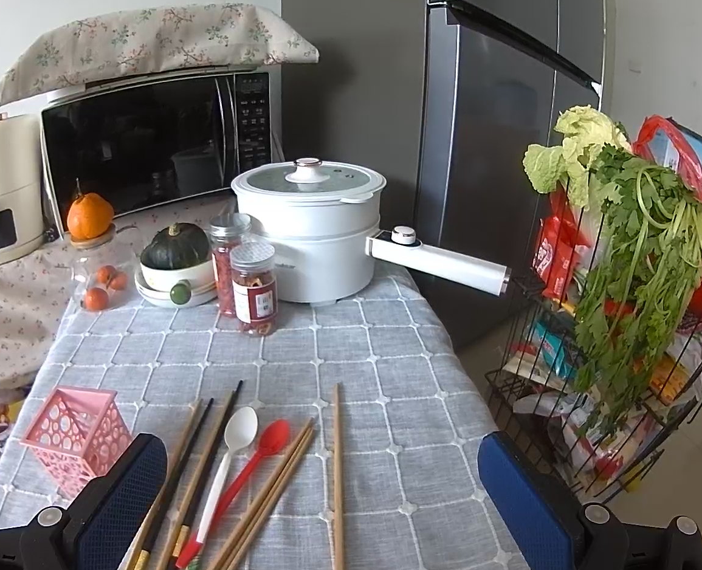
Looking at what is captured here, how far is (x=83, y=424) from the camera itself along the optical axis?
0.278m

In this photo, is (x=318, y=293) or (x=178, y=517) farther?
(x=318, y=293)

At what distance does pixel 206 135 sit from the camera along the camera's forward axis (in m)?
0.636

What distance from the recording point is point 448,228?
68.2cm

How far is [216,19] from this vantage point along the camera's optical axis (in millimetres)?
521

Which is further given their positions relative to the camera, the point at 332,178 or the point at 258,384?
the point at 332,178

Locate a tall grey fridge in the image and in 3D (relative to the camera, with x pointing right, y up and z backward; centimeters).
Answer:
(498, 102), at (28.6, 35.9, -62.7)

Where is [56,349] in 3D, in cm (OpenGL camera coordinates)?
(-44.1, -8.3, -43.0)

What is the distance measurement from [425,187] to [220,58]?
1.468ft

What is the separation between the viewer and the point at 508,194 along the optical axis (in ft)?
2.548

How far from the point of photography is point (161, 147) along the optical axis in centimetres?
59.5

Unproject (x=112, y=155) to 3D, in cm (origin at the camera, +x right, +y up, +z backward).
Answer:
(-41.4, 24.5, -53.8)

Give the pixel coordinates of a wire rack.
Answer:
(668, 425)

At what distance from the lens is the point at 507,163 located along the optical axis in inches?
28.57

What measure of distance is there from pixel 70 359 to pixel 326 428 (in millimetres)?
378

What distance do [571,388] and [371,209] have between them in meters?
0.367

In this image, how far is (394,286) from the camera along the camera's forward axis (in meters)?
0.620

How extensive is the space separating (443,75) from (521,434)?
0.595 metres
